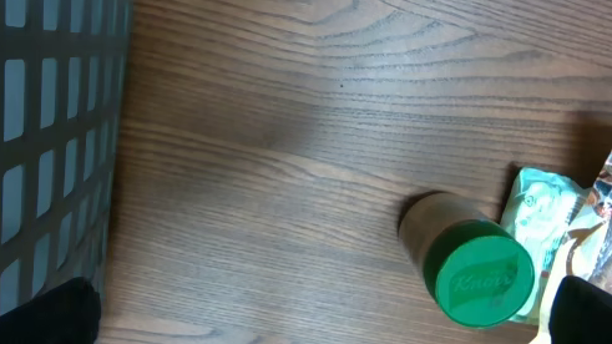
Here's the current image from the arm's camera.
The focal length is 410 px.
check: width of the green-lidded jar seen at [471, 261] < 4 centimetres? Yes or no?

no

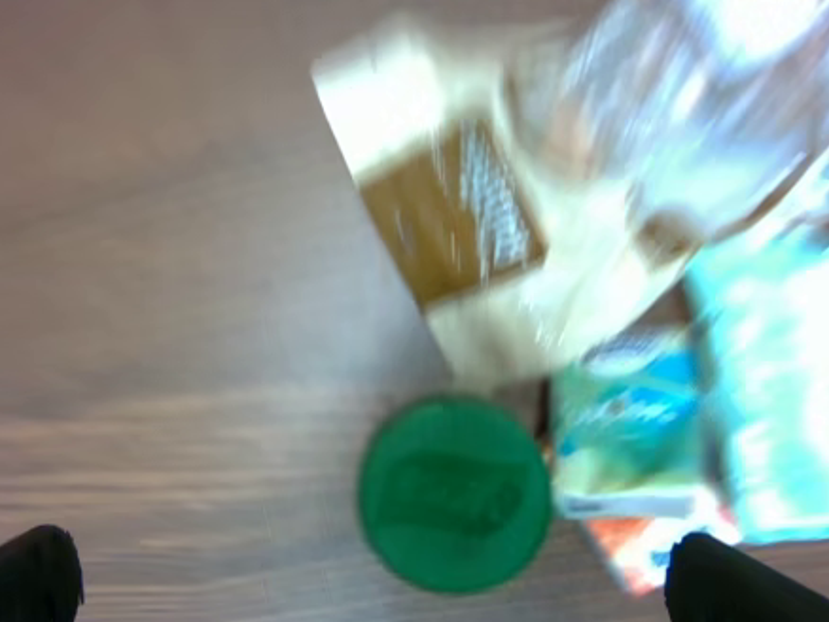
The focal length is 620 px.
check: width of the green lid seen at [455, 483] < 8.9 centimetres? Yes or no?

yes

